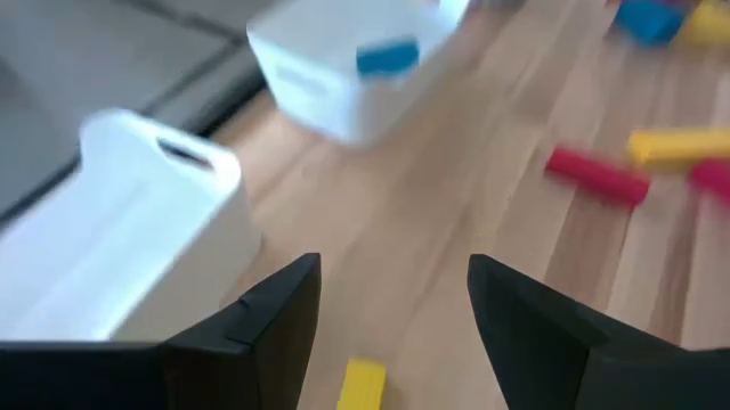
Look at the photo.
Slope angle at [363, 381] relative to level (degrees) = 3
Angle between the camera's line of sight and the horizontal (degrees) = 55
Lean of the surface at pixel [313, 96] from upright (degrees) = 3
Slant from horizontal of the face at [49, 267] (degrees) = 83
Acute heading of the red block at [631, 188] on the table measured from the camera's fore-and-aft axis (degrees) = 52
